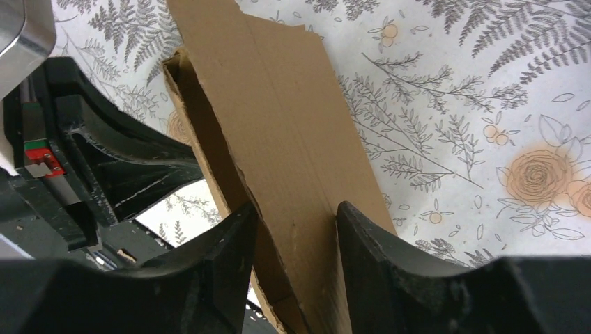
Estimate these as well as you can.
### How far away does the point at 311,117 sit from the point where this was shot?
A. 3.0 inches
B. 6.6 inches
B

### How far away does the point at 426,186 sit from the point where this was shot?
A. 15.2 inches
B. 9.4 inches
B

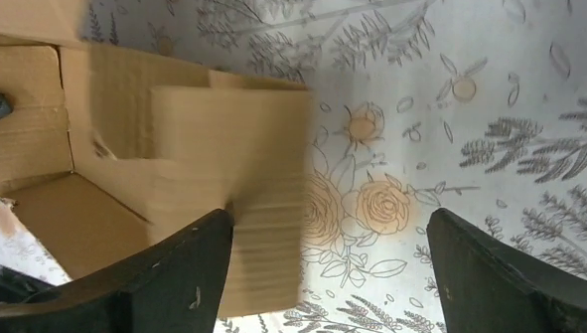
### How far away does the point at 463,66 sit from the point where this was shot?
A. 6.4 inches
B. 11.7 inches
A

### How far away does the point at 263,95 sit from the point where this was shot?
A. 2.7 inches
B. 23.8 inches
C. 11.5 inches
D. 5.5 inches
D

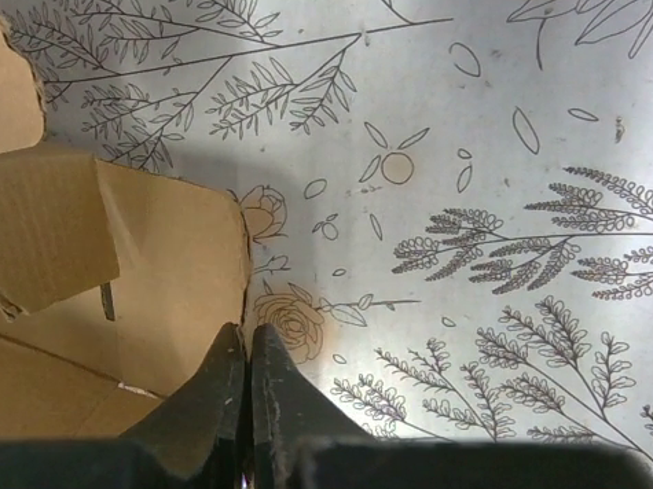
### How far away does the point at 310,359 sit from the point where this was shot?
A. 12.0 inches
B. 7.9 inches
B

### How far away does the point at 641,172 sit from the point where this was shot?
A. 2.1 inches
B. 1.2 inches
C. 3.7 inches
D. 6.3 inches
D

